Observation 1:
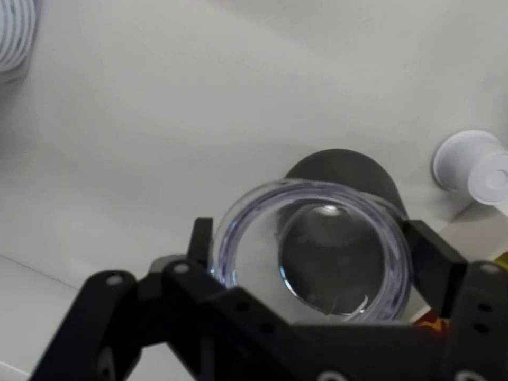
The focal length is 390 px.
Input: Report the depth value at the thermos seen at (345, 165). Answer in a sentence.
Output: The estimated depth of the thermos seen at (345, 165) from the camera is 25.9cm.
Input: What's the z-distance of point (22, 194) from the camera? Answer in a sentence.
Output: Judging by eye, point (22, 194) is 35.8cm from the camera.
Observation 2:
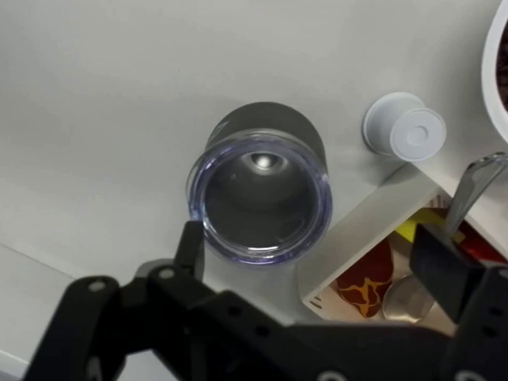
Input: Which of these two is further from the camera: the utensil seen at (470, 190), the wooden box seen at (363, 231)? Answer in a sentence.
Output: Of the utensil seen at (470, 190) and the wooden box seen at (363, 231), the more remote from the camera is the wooden box.
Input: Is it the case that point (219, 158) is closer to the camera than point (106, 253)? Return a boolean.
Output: True
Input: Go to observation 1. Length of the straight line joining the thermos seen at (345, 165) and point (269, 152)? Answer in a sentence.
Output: distance from the thermos seen at (345, 165) to point (269, 152) is roughly 8.0cm
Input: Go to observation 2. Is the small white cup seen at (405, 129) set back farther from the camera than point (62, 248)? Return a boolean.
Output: False
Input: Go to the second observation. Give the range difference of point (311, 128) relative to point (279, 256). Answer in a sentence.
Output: The difference in camera distance, point (311, 128) minus point (279, 256), is 3.8cm.
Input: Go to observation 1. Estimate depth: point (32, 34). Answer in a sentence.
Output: In camera coordinates, point (32, 34) has a depth of 29.4cm.
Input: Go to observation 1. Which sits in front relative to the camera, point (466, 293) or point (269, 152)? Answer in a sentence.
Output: Out of point (466, 293) and point (269, 152), closest to the camera is point (466, 293).
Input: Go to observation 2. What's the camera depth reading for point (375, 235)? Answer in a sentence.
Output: In camera coordinates, point (375, 235) has a depth of 29.1cm.
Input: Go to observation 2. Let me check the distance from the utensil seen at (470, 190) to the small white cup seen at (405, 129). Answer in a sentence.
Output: The estimated distance from the small white cup seen at (405, 129) to the utensil seen at (470, 190) is 5.7cm.
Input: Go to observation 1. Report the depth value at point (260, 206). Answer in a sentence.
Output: Looking through the camera, point (260, 206) is about 16.6cm away.
